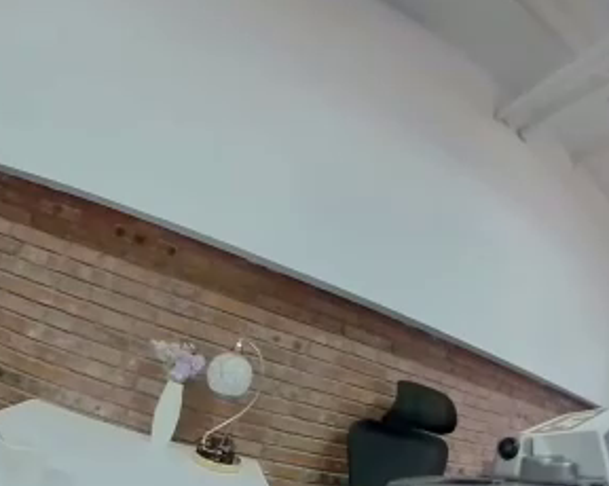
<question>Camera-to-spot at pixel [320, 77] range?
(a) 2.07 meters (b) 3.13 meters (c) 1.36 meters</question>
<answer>c</answer>
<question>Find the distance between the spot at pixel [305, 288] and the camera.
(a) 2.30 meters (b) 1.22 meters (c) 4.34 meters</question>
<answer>b</answer>
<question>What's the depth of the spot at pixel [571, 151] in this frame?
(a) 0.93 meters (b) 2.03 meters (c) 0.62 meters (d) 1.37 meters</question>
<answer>b</answer>
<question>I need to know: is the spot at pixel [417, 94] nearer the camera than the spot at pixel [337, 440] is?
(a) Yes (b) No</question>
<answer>b</answer>
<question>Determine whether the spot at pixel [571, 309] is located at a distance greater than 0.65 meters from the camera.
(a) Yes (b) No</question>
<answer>a</answer>
